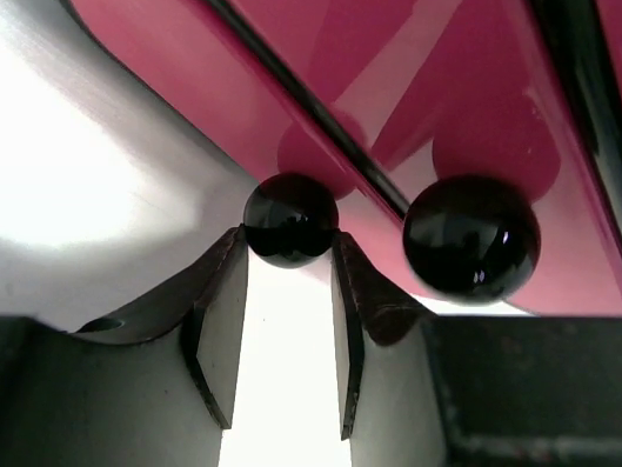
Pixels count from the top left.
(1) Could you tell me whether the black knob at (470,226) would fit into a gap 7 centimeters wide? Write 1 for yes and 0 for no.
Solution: 1
